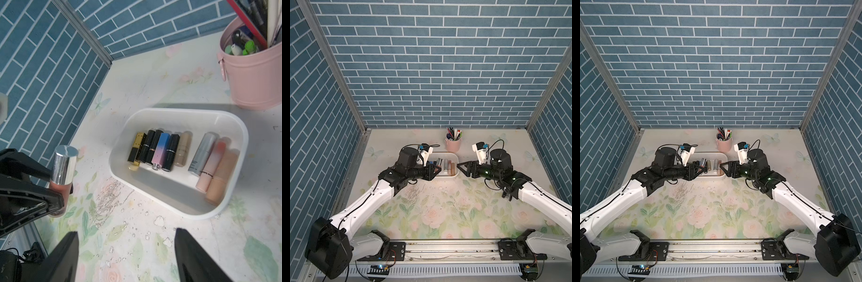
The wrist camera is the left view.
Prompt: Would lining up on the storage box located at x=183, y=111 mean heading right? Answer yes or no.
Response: Yes

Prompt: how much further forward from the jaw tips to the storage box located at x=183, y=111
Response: Estimated 23.6cm.

